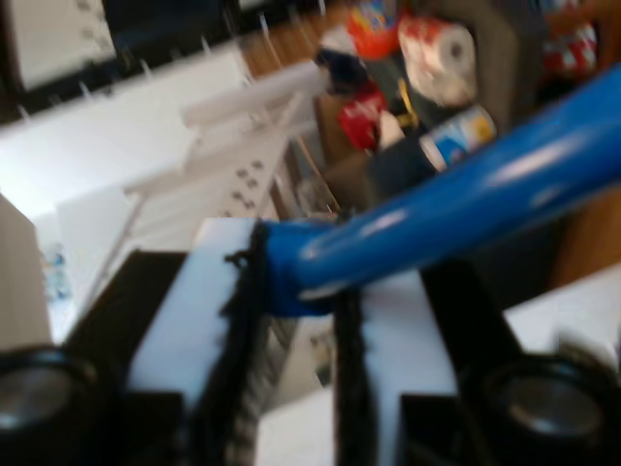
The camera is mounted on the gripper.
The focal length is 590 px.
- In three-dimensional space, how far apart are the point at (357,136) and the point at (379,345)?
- 3.49 m
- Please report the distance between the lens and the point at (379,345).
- 0.07 m
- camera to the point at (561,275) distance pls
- 3.03 m
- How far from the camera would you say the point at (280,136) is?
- 4.15 m
